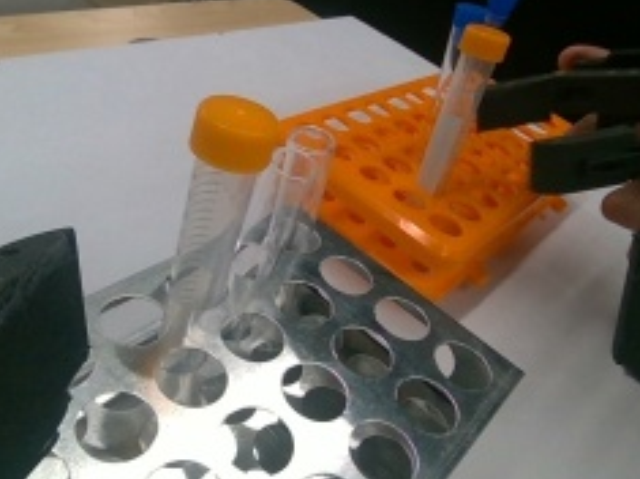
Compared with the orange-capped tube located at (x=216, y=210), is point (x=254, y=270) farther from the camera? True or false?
True
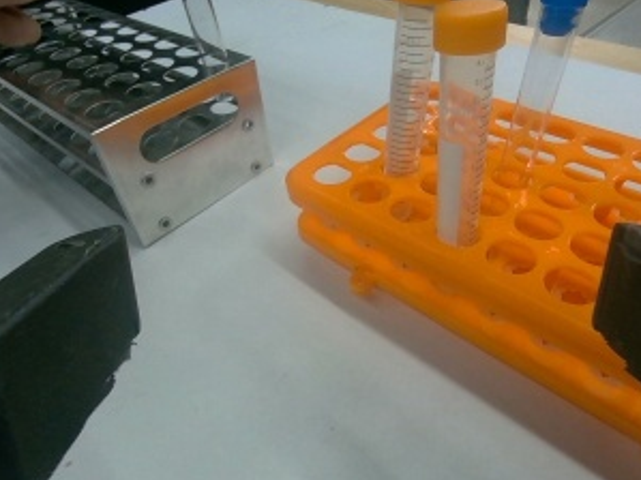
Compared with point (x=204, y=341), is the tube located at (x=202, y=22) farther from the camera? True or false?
True
